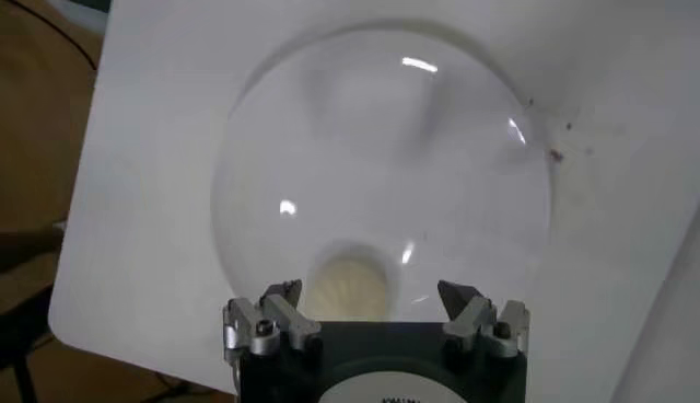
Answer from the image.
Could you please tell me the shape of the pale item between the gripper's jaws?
Rounded, like a dome or ball.
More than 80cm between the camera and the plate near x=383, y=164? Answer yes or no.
no
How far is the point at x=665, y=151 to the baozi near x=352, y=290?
around 33.7cm
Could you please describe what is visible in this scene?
A shiny, round white plate rests on a white tabletop, with a pale, rounded item near its lower edge, partly hidden by a dark gripper with metallic jaws. A few small dark crumbs or specks lie on the table to the right of the plate. Part of a brown floor can be seen on the left.
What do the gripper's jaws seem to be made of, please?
They look like metal.
